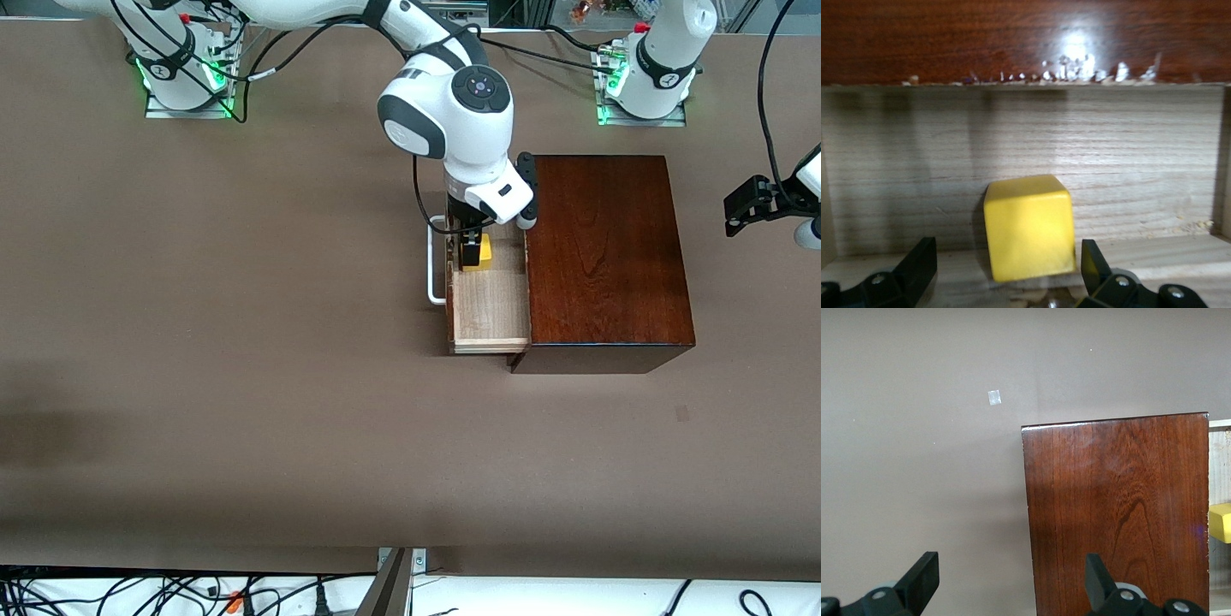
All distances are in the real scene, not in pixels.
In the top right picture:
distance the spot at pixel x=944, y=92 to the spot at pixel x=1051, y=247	0.121 meters
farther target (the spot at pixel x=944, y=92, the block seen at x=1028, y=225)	the spot at pixel x=944, y=92
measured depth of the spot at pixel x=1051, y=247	0.138 meters
